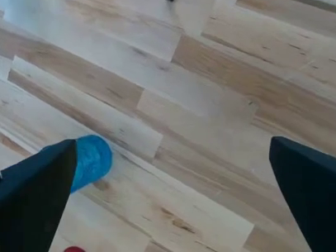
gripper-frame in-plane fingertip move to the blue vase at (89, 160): 8.4 centimeters left, 12.7 centimeters down.
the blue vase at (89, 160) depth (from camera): 33.0 centimeters.
